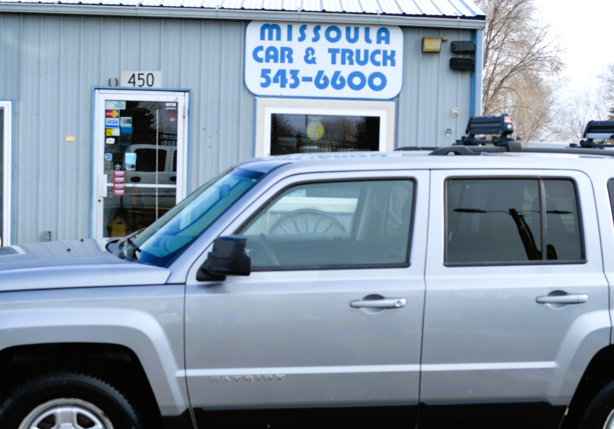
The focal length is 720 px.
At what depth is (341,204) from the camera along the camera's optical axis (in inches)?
147

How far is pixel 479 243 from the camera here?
11.7 feet

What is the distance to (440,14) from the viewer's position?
387 inches

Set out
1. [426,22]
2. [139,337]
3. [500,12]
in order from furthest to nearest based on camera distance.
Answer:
[500,12] > [426,22] > [139,337]

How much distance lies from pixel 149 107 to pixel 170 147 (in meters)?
0.61

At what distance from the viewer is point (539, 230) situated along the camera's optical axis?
359 centimetres

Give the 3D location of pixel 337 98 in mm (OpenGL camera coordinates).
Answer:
(428, 1606, -9966)

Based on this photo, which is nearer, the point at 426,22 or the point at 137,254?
the point at 137,254

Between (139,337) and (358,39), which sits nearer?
(139,337)

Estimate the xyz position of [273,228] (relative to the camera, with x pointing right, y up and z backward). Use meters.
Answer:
(-0.16, -0.07, -3.59)

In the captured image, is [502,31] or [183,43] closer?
[183,43]

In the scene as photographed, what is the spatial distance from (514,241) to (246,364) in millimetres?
1451

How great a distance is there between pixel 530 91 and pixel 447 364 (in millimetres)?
42617

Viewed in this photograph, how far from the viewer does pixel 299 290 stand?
337 cm

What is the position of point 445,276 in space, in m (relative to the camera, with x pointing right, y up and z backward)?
(0.67, -0.30, -3.45)

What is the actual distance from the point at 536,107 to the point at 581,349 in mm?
44964

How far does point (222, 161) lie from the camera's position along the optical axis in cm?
1010

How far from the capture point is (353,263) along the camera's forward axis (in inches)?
137

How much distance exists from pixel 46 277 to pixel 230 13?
704 cm

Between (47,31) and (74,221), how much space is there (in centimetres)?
260

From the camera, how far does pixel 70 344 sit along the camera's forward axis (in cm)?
347

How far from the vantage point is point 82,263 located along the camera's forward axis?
3.59 metres

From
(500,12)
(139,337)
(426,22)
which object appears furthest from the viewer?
(500,12)
